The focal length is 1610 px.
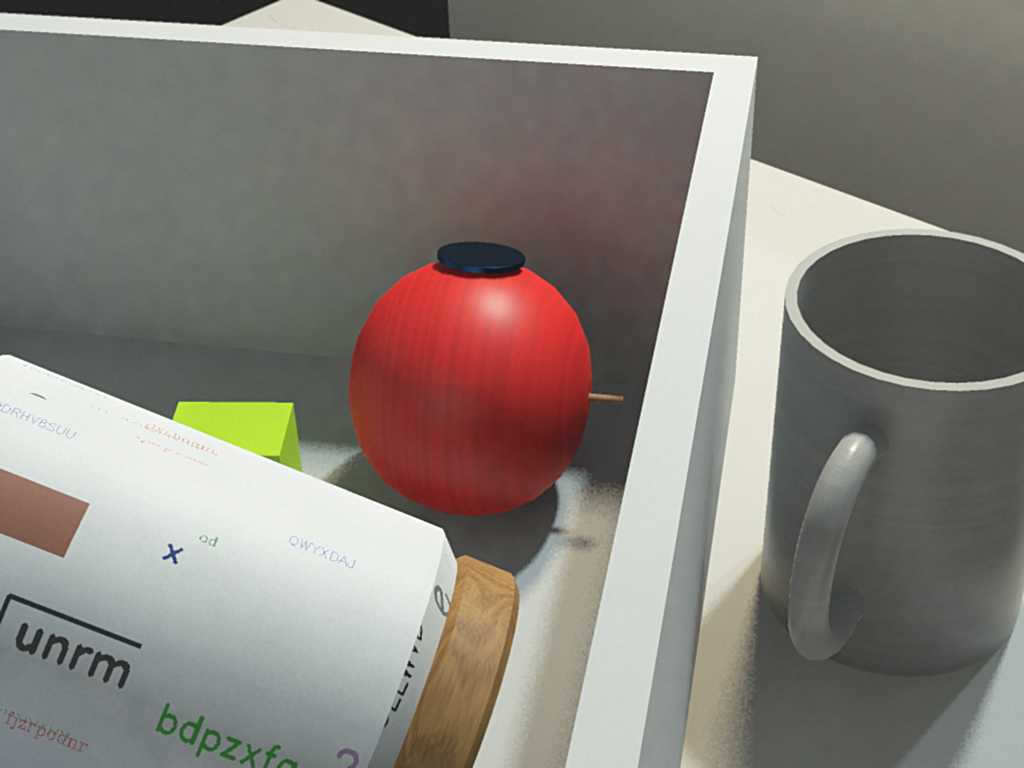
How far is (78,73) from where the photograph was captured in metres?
0.51

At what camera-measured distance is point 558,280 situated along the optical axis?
1.725 feet

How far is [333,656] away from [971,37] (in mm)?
515

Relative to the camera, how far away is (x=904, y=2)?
733 mm

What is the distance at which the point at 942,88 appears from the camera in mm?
740

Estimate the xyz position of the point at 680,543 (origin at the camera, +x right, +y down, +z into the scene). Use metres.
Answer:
(0.034, 0.032, 0.325)

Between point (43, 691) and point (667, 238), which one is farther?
point (667, 238)

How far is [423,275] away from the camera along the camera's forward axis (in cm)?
46.6

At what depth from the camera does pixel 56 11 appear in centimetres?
262.0

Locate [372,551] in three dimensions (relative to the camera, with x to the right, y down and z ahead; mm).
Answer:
(-29, 34, 329)

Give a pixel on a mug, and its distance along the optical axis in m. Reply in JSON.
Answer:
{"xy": [912, 445], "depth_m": 0.393}

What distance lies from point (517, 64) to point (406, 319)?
89mm

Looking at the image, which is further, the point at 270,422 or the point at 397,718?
the point at 270,422

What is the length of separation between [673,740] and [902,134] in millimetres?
470

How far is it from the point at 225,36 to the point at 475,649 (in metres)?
0.25

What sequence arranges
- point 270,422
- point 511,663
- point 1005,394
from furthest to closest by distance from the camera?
point 270,422, point 511,663, point 1005,394

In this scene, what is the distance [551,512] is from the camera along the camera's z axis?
1.620ft

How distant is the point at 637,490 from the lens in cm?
32.1
